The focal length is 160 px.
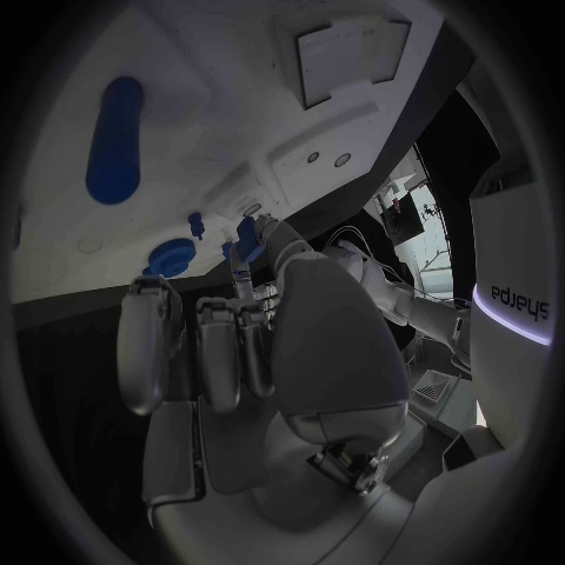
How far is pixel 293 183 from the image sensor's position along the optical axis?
0.541 ft

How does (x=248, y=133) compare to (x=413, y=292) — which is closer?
(x=248, y=133)

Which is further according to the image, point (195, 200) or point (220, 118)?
point (195, 200)

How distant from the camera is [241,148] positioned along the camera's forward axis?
99mm

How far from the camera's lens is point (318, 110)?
8.7 centimetres

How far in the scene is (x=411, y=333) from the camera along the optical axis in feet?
3.97

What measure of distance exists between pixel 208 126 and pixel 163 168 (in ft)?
0.12

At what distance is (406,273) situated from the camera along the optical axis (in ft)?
3.68

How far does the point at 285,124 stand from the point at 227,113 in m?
0.04

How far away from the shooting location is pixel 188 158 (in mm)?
82

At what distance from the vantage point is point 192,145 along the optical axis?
7.5cm

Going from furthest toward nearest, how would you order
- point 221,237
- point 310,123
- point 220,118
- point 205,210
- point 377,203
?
1. point 377,203
2. point 221,237
3. point 205,210
4. point 310,123
5. point 220,118

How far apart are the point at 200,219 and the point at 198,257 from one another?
0.344 ft

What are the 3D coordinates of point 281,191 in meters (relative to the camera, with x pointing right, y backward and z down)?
(0.005, -0.176, -0.087)

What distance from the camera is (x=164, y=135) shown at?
58 mm

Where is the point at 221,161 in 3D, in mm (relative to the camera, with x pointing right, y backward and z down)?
(-41, -101, -72)

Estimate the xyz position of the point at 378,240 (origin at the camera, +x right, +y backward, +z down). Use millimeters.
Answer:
(872, -1200, -295)

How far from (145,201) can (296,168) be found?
0.443 ft

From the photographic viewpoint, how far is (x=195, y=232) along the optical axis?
0.14 metres

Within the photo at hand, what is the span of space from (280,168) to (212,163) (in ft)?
0.21

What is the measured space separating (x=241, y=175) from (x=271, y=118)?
0.05 metres

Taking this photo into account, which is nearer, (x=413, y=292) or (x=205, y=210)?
(x=205, y=210)

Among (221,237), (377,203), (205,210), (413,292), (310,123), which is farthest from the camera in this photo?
(377,203)
